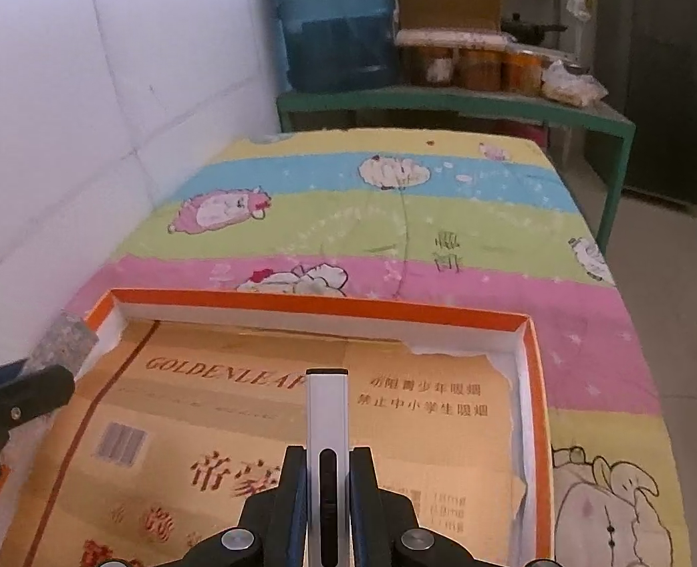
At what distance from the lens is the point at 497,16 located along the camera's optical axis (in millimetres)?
803

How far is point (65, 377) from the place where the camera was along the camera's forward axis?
152mm

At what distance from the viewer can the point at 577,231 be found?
0.368 metres

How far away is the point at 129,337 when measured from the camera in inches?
11.15

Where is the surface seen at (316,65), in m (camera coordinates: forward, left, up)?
(0.860, 0.067, 0.510)

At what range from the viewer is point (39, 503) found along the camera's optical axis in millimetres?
171

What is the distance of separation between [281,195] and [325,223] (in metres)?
0.091

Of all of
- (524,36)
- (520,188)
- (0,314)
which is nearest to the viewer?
(0,314)

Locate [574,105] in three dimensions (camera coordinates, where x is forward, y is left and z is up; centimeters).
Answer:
(77.0, -50.2, 41.9)

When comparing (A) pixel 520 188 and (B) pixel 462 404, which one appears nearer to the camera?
(B) pixel 462 404

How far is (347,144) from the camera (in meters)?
0.581

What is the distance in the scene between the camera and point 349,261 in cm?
33.8

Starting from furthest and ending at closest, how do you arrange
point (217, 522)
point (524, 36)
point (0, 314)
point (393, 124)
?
1. point (524, 36)
2. point (393, 124)
3. point (0, 314)
4. point (217, 522)

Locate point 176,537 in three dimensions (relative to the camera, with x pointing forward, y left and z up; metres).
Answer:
(0.161, 0.085, -0.121)

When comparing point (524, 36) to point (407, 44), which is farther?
point (524, 36)

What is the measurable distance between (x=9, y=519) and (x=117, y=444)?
3.89 inches

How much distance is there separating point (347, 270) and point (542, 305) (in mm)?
152

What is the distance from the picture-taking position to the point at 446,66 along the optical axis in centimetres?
83.0

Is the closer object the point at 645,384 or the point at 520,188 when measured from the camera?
the point at 645,384

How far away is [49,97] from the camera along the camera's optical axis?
11.93 inches

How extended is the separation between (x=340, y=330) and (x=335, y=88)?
76.9 centimetres

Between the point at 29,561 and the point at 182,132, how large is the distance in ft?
1.826

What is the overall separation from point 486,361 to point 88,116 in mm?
452
